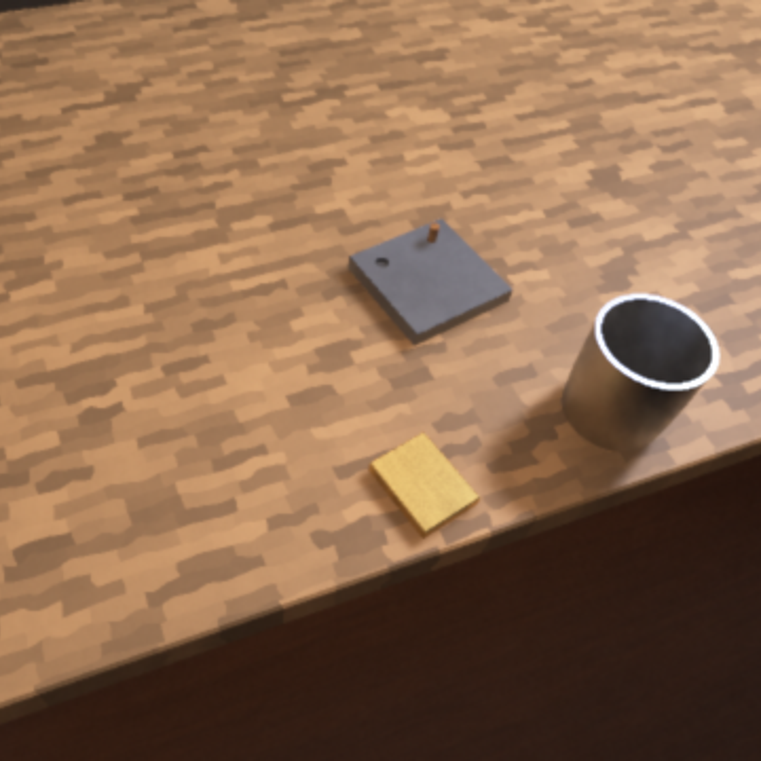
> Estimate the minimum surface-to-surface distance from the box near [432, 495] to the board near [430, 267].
7.8 centimeters
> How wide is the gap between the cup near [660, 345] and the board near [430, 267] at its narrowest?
7.6 centimeters
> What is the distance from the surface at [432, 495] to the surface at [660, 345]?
18.5 centimeters
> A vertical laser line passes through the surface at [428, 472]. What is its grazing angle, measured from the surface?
90°
